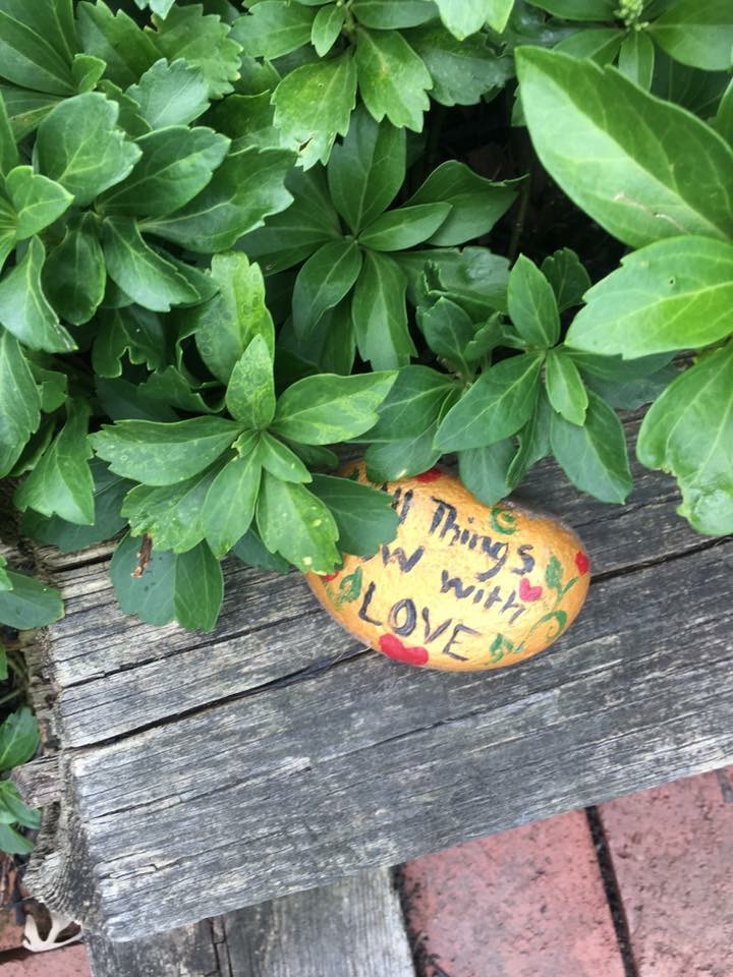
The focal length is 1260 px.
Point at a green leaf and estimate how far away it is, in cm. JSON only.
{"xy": [230, 202], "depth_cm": 40.4}
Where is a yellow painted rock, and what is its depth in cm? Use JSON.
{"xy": [460, 579], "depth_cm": 45.6}
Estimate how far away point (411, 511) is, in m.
0.461
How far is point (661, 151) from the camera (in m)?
0.340
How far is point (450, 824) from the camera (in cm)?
51.9
